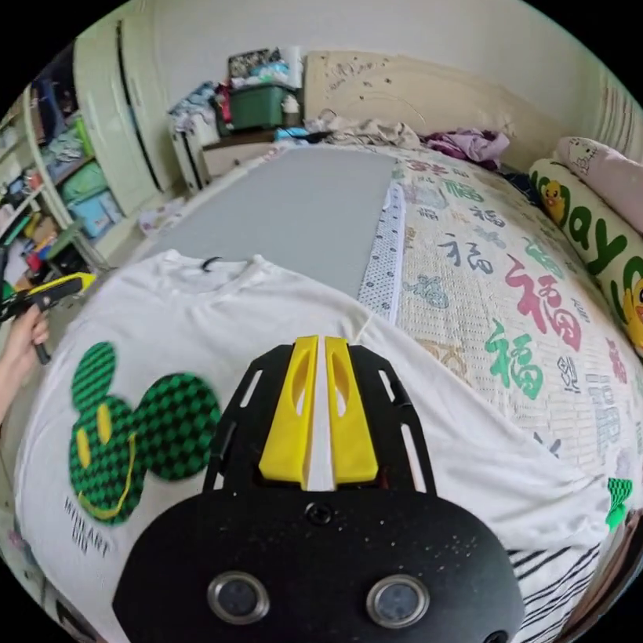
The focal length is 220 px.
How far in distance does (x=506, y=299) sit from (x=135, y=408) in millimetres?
721

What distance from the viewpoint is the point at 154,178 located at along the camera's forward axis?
170.7 cm

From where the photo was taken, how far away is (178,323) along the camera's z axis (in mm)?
336

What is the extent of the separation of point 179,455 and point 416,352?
1.187 ft

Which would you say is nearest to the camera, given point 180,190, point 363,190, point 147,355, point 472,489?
point 472,489

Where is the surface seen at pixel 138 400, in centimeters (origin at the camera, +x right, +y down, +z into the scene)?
(-28.2, 11.1, 25.9)

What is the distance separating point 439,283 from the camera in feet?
1.331

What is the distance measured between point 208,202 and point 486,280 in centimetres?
82.9

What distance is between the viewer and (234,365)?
0.967 feet

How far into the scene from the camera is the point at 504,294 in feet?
1.291

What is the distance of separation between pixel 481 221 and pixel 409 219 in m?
0.290

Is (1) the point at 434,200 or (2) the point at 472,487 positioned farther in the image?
(1) the point at 434,200

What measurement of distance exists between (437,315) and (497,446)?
0.234m

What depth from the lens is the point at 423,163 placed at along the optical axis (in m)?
0.897

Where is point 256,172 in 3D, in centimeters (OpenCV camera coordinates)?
(-25.6, -59.6, 77.0)

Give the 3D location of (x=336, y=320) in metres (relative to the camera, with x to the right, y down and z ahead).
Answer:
(0.023, -0.002, 0.345)

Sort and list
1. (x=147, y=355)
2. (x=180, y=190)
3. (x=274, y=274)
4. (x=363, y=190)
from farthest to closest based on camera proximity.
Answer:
(x=180, y=190), (x=363, y=190), (x=274, y=274), (x=147, y=355)

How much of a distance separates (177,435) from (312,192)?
0.682m

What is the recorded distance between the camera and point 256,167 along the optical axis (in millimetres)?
822

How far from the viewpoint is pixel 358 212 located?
545 mm

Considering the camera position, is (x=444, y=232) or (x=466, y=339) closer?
(x=466, y=339)

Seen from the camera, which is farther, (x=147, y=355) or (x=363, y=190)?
(x=363, y=190)

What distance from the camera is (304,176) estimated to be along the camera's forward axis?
709mm
